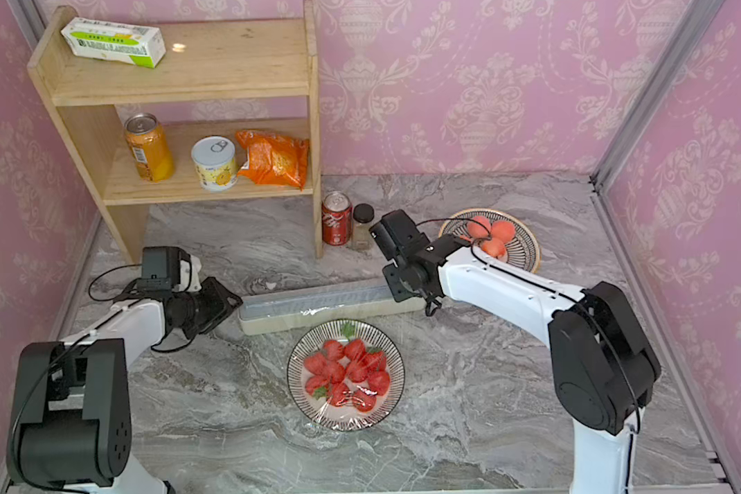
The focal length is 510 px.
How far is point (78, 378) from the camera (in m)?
0.514
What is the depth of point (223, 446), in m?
0.851
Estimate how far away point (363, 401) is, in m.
0.845
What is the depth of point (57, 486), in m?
0.491
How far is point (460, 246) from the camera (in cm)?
68.8
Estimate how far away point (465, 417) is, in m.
0.876
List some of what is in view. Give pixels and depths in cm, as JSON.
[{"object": "white yellow cup container", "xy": [216, 161], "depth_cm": 88.0}, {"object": "orange snack bag", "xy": [271, 160], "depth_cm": 89.8}, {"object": "wooden two-tier shelf", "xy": [84, 93], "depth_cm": 74.5}, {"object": "orange drink can", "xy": [150, 144], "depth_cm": 85.5}]
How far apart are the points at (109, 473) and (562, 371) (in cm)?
44.8
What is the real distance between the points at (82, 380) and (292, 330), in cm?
45.6
